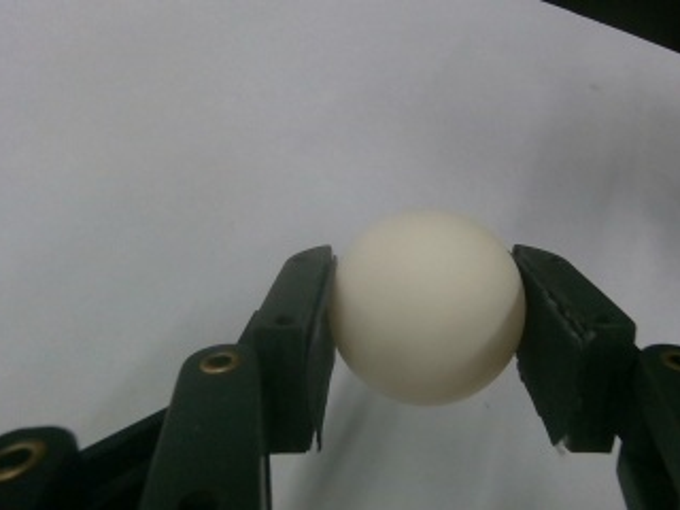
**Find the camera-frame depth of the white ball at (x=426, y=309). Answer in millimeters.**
70 millimeters

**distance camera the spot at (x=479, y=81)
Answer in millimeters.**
248 millimeters

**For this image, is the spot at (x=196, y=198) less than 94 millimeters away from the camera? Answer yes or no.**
no

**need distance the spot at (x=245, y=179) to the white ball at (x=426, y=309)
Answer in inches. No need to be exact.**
5 inches

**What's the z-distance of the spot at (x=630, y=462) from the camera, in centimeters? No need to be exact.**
6 centimeters

